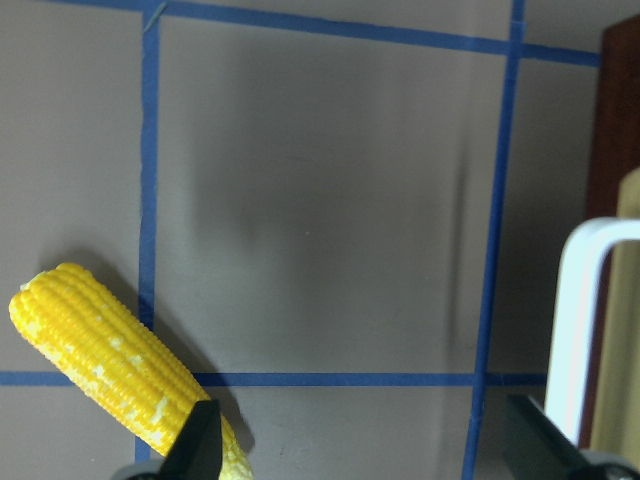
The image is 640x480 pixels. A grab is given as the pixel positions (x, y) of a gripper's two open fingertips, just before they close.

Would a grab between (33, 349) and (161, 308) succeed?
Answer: Yes

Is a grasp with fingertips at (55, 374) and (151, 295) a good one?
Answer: Yes

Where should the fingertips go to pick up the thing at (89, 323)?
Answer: [[60, 388], [173, 308]]

